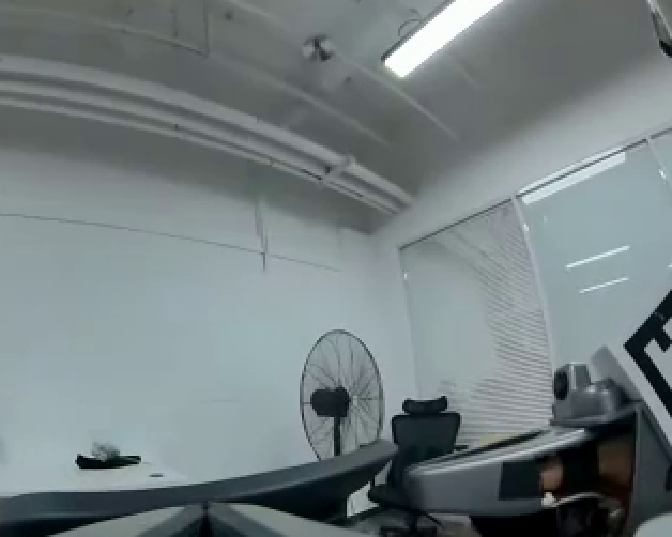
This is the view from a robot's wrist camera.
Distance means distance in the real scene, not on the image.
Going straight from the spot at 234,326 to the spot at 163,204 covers 1.02 metres.
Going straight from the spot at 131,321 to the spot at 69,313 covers 0.37 metres.
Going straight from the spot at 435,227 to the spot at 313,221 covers 1.14 metres.
